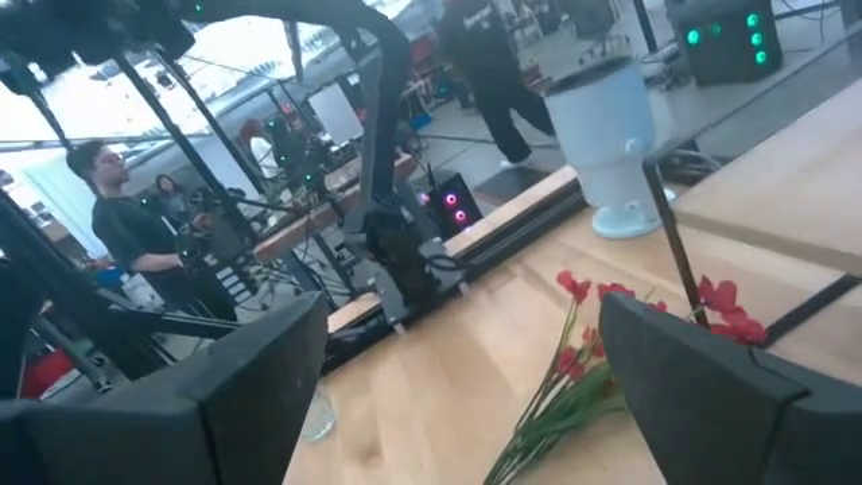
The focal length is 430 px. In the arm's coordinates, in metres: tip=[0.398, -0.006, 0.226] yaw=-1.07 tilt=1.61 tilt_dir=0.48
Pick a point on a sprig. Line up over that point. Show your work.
Sprig: pixel (579, 371)
Spot straight below the gripper: below the picture
Offset right in the picture: about 0.017 m
Offset up in the picture: about 0.205 m
Picture right, in the arm's axes = (cos(yaw), sin(yaw)) = (cos(-1.07), sin(-1.07)) = (0.480, -0.877)
Picture up, in the arm's axes = (-sin(yaw), cos(yaw)) = (0.877, 0.480)
Move = offset right * picture right + offset up * picture up = 0.017 * (0.480, -0.877) + 0.205 * (0.877, 0.480) = (0.188, 0.083) m
New position = tip + move = (0.398, -0.006) + (0.188, 0.083) = (0.586, 0.077) m
Length of the move = sqrt(0.188^2 + 0.083^2) = 0.206 m
Lined up to begin with (within 0.02 m)? 0.206 >= 0.02, so no
